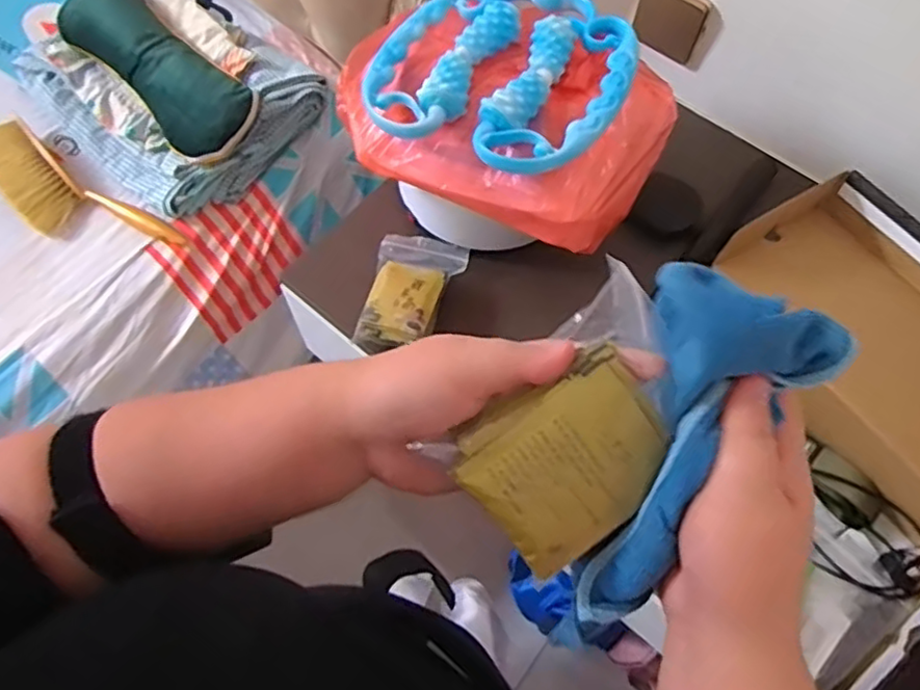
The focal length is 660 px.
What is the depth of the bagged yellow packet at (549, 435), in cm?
29.1
